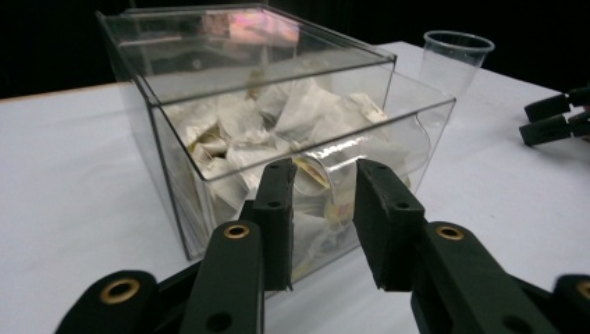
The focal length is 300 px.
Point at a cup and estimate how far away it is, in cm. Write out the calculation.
Location: (458, 50)
Opposite edges: (425, 47), (477, 71)
Apparent size = √((477 - 425)² + (71 - 47)²) = 57 px
Actual size ≈ 5.9 cm
Distance = focal length · actual size / apparent size = 300 · 5.9 / 57 = 31.1 cm
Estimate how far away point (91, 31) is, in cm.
134.9
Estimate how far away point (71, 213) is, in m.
0.219
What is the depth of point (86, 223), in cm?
21.3
